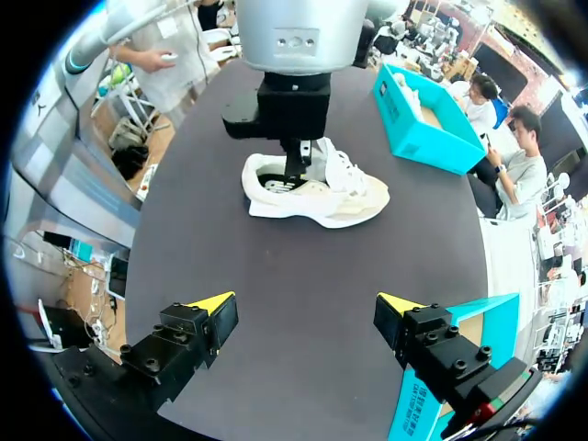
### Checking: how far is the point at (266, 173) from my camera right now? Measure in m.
0.348m.

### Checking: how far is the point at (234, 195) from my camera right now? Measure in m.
0.389m.

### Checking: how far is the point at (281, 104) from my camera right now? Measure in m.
0.146m.

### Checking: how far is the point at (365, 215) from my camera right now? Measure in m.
0.359m.

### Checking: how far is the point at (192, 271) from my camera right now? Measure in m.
0.327m.

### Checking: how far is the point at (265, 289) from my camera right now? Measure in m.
0.334m.

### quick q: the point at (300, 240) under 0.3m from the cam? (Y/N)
N.

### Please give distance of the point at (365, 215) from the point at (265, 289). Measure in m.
0.232m.

